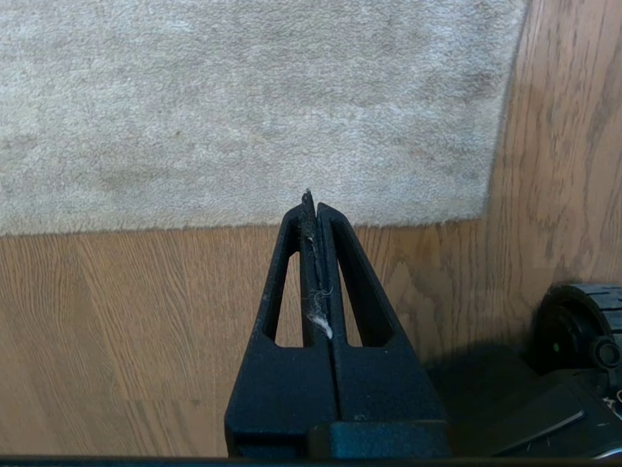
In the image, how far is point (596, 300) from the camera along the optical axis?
463mm

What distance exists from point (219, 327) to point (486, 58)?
1.437ft

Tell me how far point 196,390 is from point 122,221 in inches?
10.96

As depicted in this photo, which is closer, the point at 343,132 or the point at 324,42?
the point at 324,42

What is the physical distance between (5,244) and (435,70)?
1.764 feet

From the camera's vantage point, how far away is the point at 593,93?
1.488 ft

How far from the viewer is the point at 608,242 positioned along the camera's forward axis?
1.734ft

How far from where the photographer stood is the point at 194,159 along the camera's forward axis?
17.85 inches

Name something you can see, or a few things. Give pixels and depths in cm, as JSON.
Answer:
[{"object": "wheel", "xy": [607, 318], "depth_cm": 44.8}]

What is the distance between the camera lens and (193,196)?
47.0 centimetres

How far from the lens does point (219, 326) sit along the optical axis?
0.557m

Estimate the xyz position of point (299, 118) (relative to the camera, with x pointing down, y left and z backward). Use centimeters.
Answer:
(-12.0, 1.3, -44.0)

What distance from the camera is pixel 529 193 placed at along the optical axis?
19.62 inches

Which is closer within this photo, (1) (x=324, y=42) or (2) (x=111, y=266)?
(1) (x=324, y=42)

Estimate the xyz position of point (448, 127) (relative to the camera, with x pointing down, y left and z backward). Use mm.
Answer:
(-108, -139, -442)

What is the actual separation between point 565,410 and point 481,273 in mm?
214

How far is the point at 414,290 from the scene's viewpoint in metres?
0.549

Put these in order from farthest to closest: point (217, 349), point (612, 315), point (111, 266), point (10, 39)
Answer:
point (217, 349) > point (111, 266) > point (612, 315) > point (10, 39)
